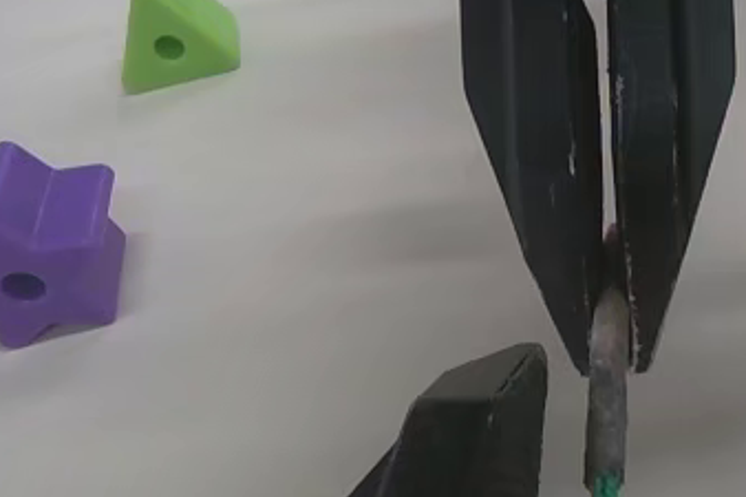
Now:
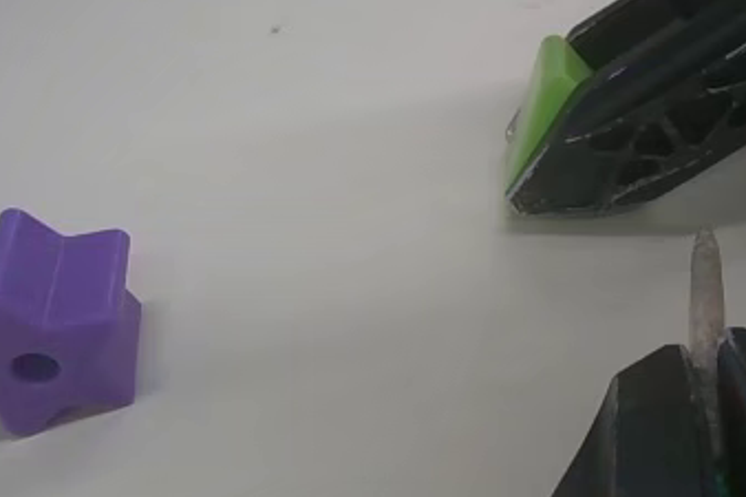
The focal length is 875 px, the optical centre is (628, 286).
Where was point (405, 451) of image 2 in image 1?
[354, 371]
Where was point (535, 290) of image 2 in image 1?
[484, 232]
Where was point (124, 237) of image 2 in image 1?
[108, 172]
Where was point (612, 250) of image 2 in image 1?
hidden
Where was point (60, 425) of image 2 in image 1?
[47, 340]
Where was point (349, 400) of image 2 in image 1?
[308, 326]
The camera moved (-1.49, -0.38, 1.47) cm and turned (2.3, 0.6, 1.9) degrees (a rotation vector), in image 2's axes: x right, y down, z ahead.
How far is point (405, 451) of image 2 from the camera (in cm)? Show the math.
In image 1: (354, 371)
Lens distortion: small
Corrected for the turn = (354, 371) rotated by (-2.3, -0.6, -1.9) degrees = (346, 416)
Disparity in x = 346 - 405 = -59 px
Pixels from centre = 346 - 628 = -282 px
Depth = (focal length × move right - pixels from centre × move ahead) / disparity = (875 × (-1.49) - (-282) × 1.47) / (-59) = (-1303.75 - (-414.54)) / (-59) = -889.21 / (-59) = 15.1 cm
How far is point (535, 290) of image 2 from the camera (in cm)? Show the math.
In image 1: (484, 232)
Lens distortion: small
Corrected for the turn = (484, 232) rotated by (-2.3, -0.6, -1.9) degrees = (474, 272)
Disparity in x = 474 - 535 = -61 px
Pixels from centre = 474 - 628 = -154 px
Depth = (focal length × move right - pixels from centre × move ahead) / disparity = (875 × (-1.49) - (-154) × 1.47) / (-61) = (-1303.75 - (-226.38)) / (-61) = -1077.37 / (-61) = 17.7 cm
